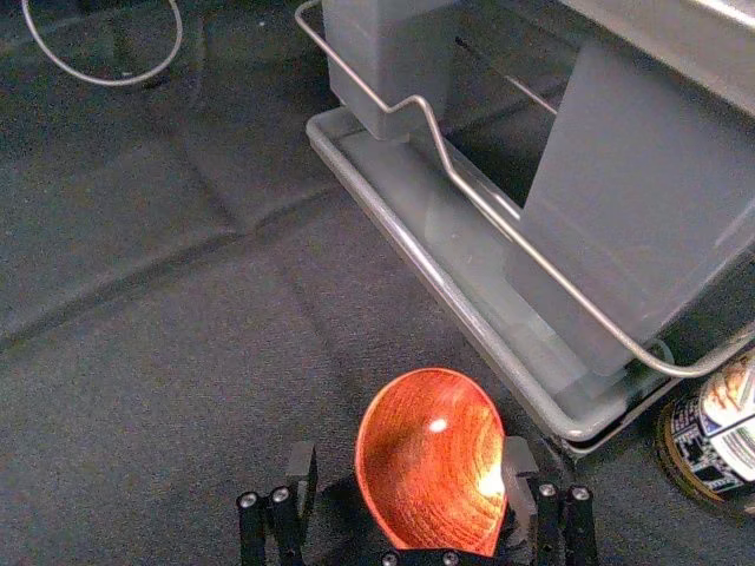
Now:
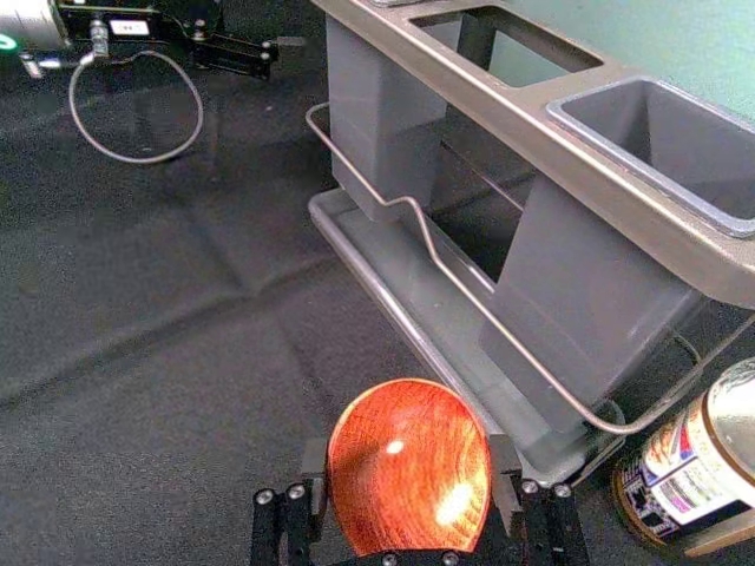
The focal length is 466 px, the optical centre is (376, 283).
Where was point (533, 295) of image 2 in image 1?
[574, 209]
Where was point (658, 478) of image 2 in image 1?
[722, 427]
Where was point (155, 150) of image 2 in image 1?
[132, 71]
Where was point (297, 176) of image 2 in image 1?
[294, 97]
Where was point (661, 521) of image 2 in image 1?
[720, 476]
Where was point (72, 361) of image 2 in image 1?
[51, 307]
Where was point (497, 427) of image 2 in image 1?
[523, 370]
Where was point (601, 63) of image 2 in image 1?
out of view
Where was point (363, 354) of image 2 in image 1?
[371, 292]
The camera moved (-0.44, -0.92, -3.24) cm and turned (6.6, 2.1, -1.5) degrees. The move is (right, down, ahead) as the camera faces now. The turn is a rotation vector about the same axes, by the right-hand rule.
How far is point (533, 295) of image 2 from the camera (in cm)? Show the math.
In image 1: (574, 209)
Lens distortion: small
Without the rotation = (574, 209) rotated by (-6.6, -2.1, 1.5) degrees = (553, 269)
Shift in y = 269 − 295 = -26 px
Pixels from centre = 269 − 283 = -14 px
Depth = (focal length × move down − pixels from centre × move ahead) / shift = (466 × (-0.92) − (-14) × (-3.24)) / (-26) = (-428.72 − 45.36) / (-26) = -474.08 / (-26) = 18.2 cm
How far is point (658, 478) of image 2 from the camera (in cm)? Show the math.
In image 1: (722, 427)
Lens distortion: small
Without the rotation = (722, 427) rotated by (-6.6, -2.1, 1.5) degrees = (706, 493)
Shift in x = 706 − 658 = 48 px
Pixels from centre = 706 − 376 = 330 px
Depth = (focal length × move right − pixels from centre × move ahead) / shift = (466 × (-0.44) − 330 × (-3.24)) / 48 = (-205.04 − (-1069.2)) / 48 = 864.16 / 48 = 18.0 cm
